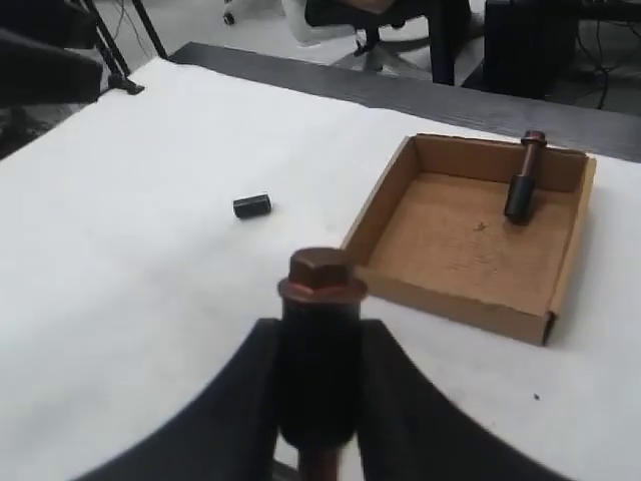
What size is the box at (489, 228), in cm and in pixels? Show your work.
Actual span ≈ 15.6 cm
Edges: (370, 194), (575, 253)
Apparent span = √((575 - 370)² + (253 - 194)²) = 213 px
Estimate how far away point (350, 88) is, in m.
0.621
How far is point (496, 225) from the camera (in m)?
0.409
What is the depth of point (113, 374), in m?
0.388
